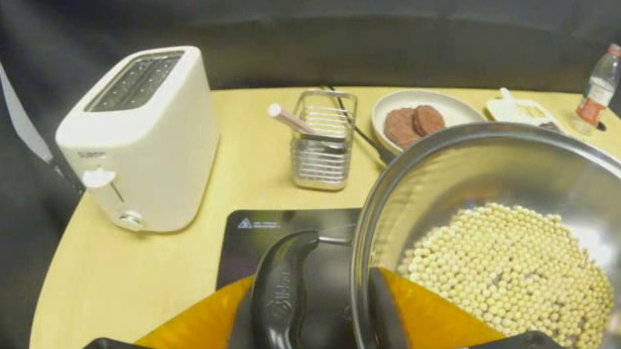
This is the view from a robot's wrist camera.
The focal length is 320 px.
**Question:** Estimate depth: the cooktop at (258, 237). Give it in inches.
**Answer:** 12.9 inches.

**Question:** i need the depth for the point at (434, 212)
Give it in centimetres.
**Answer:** 21.2 centimetres.

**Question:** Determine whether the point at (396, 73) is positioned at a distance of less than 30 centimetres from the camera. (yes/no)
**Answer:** No.

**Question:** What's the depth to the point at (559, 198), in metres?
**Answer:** 0.212 metres.

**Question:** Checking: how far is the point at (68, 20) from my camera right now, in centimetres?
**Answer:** 42.2 centimetres.

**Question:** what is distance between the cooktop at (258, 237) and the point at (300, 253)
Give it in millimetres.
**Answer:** 196 millimetres.

